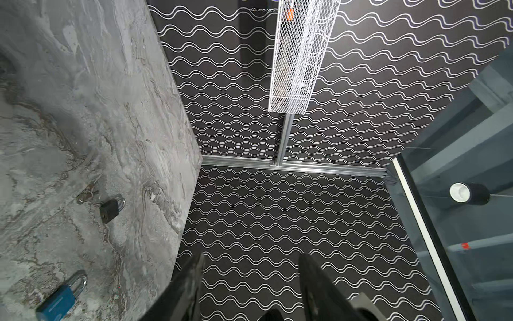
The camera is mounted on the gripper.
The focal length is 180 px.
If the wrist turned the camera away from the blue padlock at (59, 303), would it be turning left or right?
right

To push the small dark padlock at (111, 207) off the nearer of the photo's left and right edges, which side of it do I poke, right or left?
right

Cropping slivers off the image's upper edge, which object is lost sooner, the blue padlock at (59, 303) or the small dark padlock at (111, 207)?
the small dark padlock

